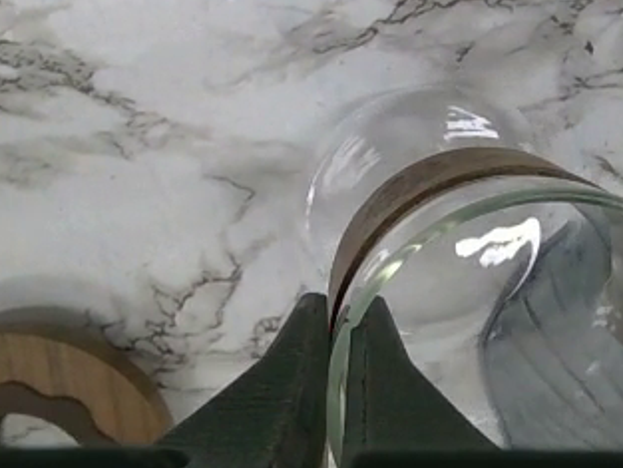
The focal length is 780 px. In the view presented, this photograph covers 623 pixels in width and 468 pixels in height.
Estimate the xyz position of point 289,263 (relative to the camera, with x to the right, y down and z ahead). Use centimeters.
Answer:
(-0.7, 1.0, 27.0)

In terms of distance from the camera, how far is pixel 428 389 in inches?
3.83

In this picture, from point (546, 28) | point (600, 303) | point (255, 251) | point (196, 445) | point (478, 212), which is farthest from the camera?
point (255, 251)

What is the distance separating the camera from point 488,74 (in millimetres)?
253

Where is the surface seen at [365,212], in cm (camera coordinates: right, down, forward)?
(1.2, -0.5, 17.2)

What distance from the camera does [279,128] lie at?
25.7 centimetres

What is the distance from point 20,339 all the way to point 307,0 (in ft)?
0.452

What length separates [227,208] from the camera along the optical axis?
0.265 metres

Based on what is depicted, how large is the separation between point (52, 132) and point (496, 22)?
14.8cm

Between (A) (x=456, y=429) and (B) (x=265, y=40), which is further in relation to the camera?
(B) (x=265, y=40)

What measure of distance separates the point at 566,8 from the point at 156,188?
0.147 metres

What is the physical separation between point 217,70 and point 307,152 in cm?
3.9

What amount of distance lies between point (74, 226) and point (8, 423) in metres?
0.077

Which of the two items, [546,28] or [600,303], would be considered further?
[546,28]

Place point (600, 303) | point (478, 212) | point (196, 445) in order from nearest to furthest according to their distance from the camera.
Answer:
point (196, 445)
point (478, 212)
point (600, 303)

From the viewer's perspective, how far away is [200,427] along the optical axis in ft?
0.287

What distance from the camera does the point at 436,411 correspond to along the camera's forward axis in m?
0.089

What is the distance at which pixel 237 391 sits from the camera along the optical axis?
0.326 feet

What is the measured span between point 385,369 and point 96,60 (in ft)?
0.596

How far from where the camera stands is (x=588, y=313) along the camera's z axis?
18.2 cm

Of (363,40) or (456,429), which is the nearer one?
(456,429)

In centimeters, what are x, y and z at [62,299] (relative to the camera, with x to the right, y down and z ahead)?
(-8.4, 2.2, 27.3)

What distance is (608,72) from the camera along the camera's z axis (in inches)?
9.93
